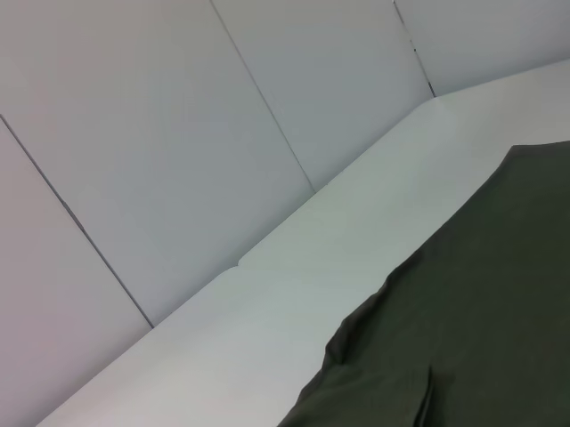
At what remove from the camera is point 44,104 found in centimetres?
75.4

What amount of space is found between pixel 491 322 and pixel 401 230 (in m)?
0.250

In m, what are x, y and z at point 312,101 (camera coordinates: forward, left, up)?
(1.029, -0.043, 0.218)

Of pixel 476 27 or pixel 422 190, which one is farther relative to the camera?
pixel 476 27

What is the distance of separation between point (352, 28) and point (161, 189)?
50.9 centimetres

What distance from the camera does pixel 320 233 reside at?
2.630 ft

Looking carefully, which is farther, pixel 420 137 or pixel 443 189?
pixel 420 137

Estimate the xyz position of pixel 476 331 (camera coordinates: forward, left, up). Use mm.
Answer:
(424, -146, -90)

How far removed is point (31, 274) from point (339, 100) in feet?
2.083

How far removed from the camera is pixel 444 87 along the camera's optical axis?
1.150 meters

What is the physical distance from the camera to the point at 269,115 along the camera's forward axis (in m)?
0.977

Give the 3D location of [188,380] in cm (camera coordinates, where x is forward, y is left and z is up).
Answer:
(60.5, 11.3, -18.3)

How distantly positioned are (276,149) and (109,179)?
0.310 m

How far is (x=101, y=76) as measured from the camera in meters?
0.801

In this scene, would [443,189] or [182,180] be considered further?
[182,180]

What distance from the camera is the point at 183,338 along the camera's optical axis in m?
0.715

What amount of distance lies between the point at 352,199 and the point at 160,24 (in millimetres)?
409

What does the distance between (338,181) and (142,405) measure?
540mm

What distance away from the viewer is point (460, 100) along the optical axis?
1.047 metres

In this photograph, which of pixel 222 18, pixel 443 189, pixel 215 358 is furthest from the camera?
pixel 222 18

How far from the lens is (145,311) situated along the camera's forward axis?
82.9 cm

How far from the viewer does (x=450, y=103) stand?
1058 mm

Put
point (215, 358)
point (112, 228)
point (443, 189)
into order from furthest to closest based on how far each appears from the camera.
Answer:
1. point (112, 228)
2. point (443, 189)
3. point (215, 358)
